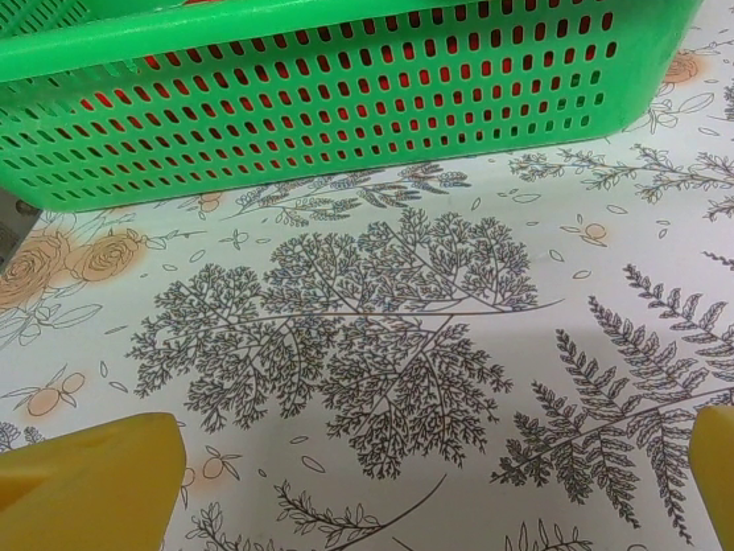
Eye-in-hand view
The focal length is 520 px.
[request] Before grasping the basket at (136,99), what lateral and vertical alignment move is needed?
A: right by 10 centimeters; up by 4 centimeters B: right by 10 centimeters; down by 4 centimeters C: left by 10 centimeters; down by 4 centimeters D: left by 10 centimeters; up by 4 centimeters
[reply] D
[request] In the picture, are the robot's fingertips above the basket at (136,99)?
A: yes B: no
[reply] B
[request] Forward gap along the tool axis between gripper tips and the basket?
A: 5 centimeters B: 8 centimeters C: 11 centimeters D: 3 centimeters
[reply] C
